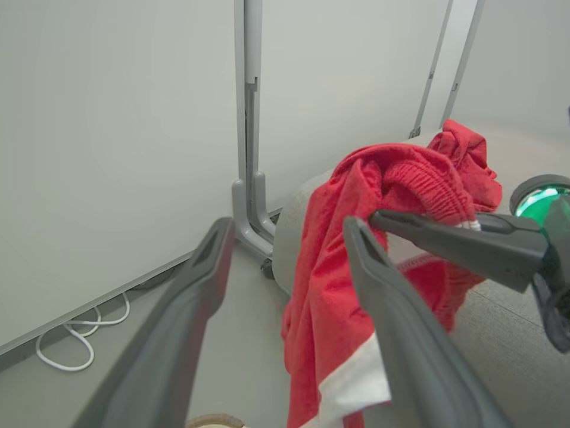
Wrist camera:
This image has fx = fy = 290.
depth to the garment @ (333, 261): 6.4 inches
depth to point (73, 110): 18.9 inches
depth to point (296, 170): 38.2 inches
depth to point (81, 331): 26.3 inches
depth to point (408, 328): 2.4 inches
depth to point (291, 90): 31.5 inches
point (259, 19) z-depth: 25.2 inches
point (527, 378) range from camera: 12.5 inches
